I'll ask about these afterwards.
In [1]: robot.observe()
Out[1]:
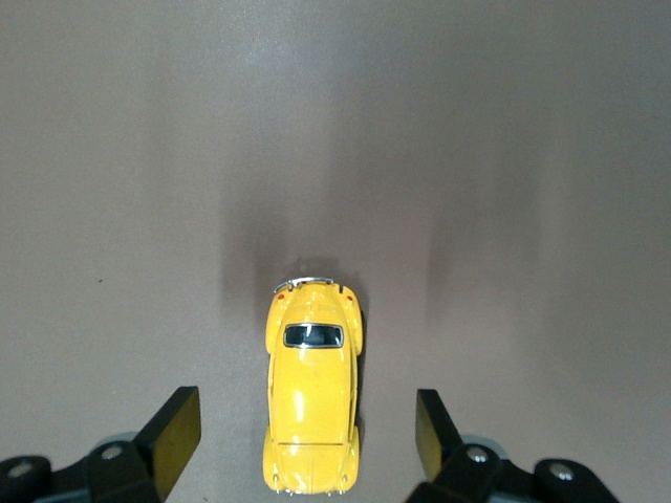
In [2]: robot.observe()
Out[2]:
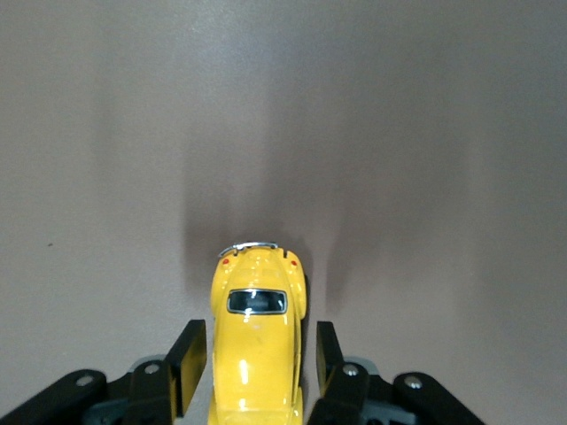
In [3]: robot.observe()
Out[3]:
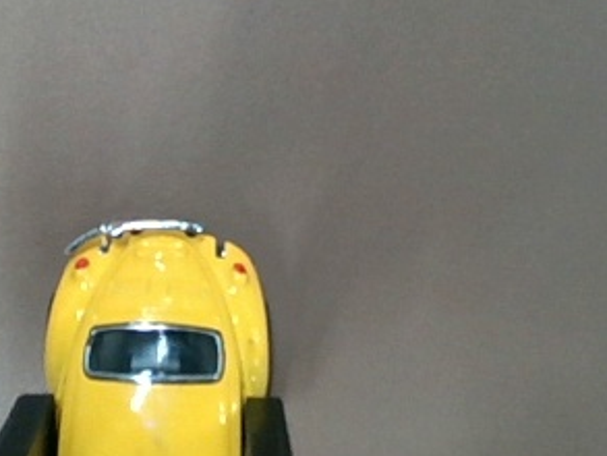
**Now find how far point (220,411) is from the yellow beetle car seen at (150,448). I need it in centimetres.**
1.5

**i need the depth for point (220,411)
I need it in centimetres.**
15.3

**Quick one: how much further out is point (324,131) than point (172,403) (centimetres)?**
2.6

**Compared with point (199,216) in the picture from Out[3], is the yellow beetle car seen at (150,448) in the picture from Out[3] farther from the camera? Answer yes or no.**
No.

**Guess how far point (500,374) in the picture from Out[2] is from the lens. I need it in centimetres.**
18.8

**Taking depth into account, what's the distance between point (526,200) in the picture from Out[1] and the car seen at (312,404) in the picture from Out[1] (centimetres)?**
14.8

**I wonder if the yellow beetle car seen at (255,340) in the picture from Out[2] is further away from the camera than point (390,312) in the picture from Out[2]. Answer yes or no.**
No.

